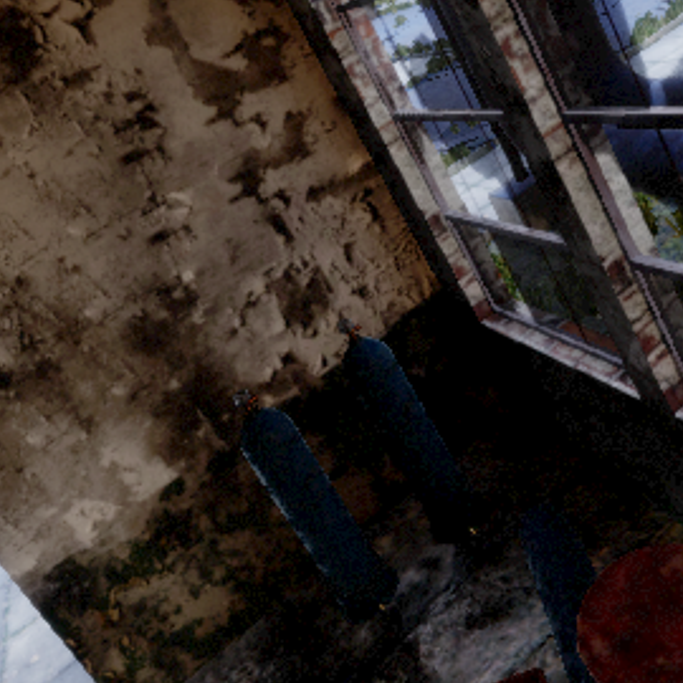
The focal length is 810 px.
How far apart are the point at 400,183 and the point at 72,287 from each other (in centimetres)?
212

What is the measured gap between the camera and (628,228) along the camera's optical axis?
3580 mm

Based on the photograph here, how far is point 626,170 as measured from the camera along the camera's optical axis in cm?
663

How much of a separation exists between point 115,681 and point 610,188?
4506 mm

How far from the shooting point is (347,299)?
5826mm

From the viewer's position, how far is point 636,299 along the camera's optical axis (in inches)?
145

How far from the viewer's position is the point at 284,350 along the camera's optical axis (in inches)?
227

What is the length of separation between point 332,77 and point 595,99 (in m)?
4.06

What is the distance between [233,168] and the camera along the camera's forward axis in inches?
210

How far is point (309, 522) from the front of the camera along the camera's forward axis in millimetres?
5348

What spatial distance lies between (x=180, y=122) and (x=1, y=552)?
2754 mm

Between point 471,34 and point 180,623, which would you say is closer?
point 471,34

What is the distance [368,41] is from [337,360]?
2.24 m

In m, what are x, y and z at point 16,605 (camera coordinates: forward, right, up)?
(8.55, -2.84, -2.22)

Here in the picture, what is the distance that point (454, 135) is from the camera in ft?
47.8

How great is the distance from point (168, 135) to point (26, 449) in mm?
2042

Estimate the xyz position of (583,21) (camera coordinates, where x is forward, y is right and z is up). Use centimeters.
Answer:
(780, 253, 336)

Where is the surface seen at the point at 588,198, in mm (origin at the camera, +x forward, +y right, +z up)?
(3468, 1106, 640)

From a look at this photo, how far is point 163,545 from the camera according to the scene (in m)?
5.86

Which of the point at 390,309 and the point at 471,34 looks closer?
the point at 471,34
